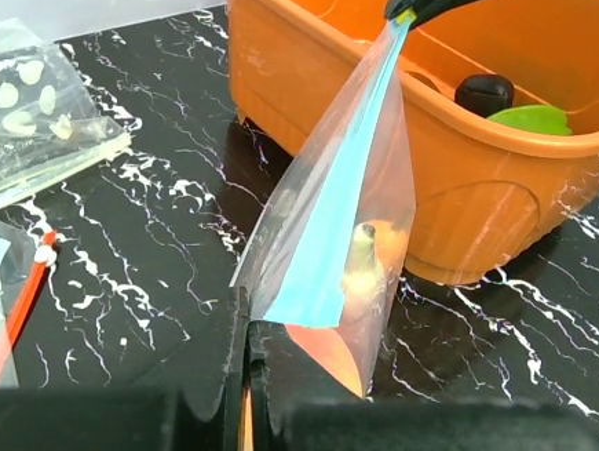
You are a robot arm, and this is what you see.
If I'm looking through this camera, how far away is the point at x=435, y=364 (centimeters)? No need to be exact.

41 centimeters

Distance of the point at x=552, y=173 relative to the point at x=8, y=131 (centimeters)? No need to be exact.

47 centimeters

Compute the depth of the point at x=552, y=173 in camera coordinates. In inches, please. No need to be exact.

14 inches

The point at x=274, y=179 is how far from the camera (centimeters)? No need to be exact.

53 centimeters

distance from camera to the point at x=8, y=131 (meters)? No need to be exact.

0.50 meters

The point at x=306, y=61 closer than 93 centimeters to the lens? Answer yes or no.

yes

